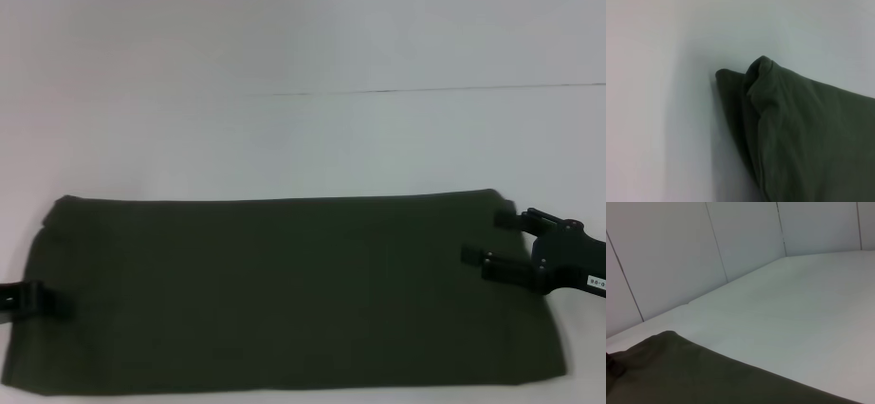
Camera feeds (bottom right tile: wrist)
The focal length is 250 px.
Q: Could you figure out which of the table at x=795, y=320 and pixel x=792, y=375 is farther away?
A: the table at x=795, y=320
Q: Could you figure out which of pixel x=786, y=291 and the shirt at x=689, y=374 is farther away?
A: pixel x=786, y=291
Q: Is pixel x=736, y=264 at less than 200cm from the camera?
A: yes
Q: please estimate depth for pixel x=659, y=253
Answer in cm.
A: approximately 90.4cm
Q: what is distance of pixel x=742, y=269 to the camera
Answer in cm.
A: approximately 116.2cm
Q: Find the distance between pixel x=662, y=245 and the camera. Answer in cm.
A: approximately 90.7cm
